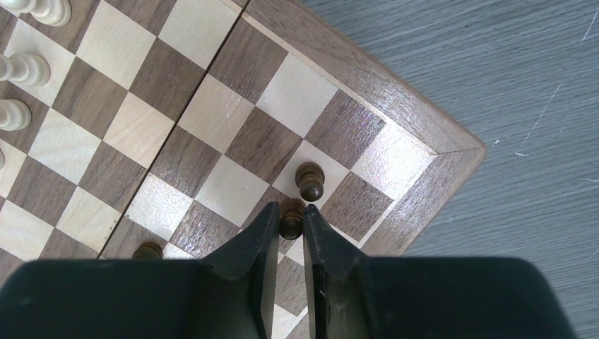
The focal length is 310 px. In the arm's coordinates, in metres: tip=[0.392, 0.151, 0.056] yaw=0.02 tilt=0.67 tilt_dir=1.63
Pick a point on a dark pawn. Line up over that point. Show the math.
Dark pawn: at (291, 221)
Going straight down, the gripper lands at: (289, 210)
Offset right in the image: about 0.001 m
Offset up in the image: about -0.002 m
Image right, in the arm's axes = (cos(yaw), sin(yaw)) = (cos(0.02), sin(0.02)) = (1.000, 0.020)
Image up, in the arm's axes = (-sin(yaw), cos(yaw)) = (-0.020, 1.000)
Move = offset right * image right + offset up * image up = 0.001 * (1.000, 0.020) + (-0.002) * (-0.020, 1.000) = (0.001, -0.002) m
New position = tip + move = (0.392, 0.151) + (0.001, -0.002) = (0.393, 0.149) m
Length of the move = sqrt(0.001^2 + (-0.002)^2) = 0.002 m
Lined up already (within 0.02 m)? 0.002 < 0.02, so yes
